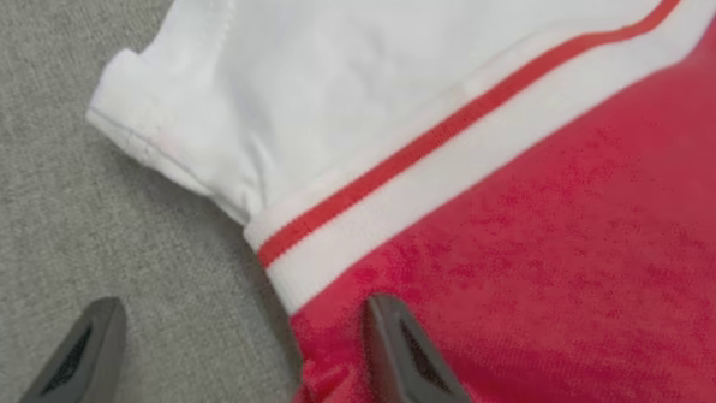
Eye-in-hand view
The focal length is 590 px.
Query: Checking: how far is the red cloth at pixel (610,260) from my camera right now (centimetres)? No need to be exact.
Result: 11 cm
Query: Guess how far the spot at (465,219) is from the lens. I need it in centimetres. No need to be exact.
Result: 12 cm
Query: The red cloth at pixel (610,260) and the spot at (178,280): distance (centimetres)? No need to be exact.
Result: 8 cm
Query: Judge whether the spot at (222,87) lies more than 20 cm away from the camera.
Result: No
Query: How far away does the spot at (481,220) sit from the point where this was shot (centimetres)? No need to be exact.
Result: 12 cm
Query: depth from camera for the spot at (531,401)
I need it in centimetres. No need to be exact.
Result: 10 cm
